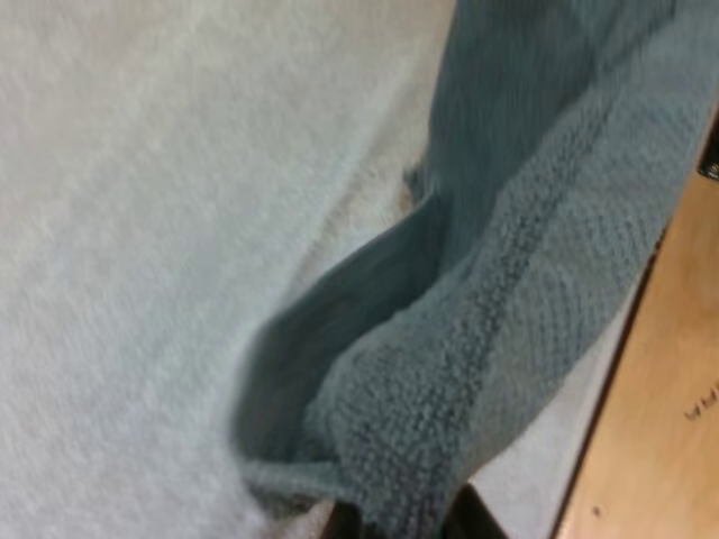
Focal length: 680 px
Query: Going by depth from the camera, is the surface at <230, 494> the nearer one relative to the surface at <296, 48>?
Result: Yes
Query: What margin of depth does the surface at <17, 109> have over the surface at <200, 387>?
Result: Behind the surface at <200, 387>, at a greater camera distance, sits the surface at <17, 109>, by 6.1 centimeters.
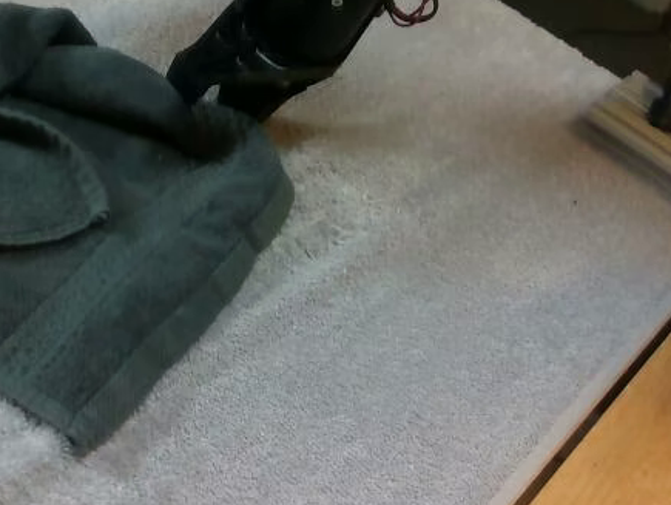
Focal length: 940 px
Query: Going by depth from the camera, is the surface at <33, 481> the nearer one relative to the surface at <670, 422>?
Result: Yes
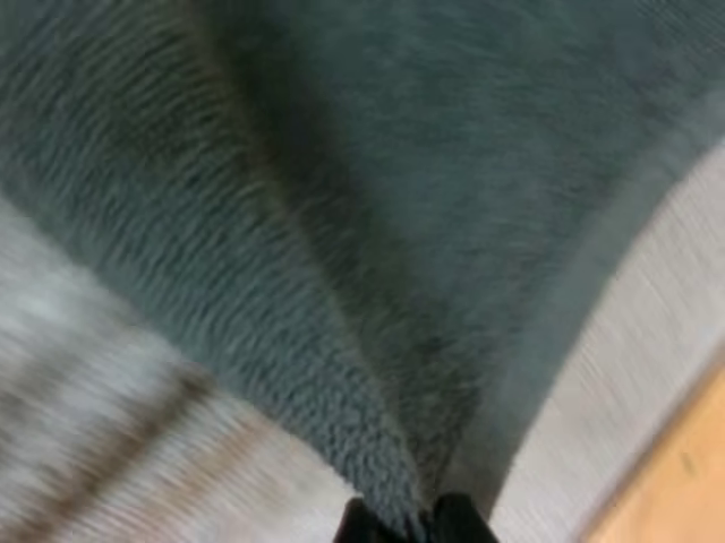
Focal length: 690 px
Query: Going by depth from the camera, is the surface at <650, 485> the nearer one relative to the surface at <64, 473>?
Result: No
